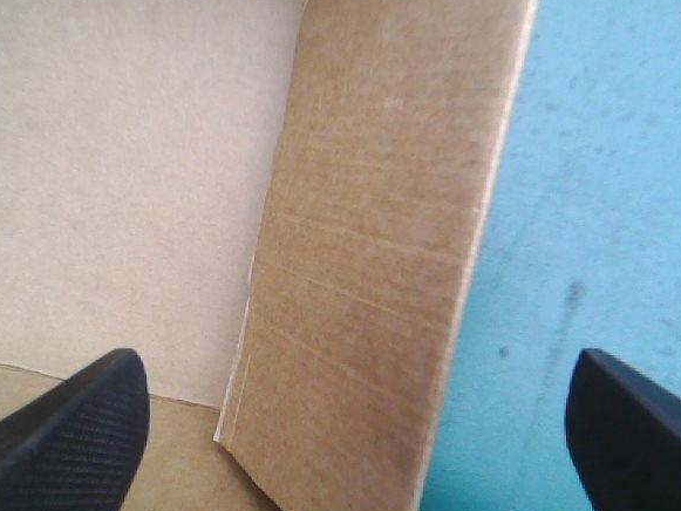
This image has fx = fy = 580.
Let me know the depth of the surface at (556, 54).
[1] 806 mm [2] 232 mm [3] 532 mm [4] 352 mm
2
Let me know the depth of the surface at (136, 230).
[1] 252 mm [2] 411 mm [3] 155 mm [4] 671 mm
1
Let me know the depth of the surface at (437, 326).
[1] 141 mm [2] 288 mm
1
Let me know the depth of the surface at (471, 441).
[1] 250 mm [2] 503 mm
1
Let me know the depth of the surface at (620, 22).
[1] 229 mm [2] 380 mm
1
